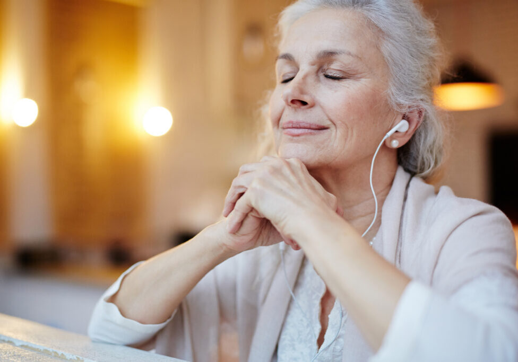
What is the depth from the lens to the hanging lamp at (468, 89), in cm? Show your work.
Edge pixels: (433, 90), (503, 91)
Real size parallel to the image plane ≈ 12.2 cm
Apparent size = √((503 - 433)² + (91 - 90)²) = 70 px
Focal length ≈ 1150 px
Distance = focal length · real size / apparent size = 1150 · 12.2 / 70 = 200.4 cm
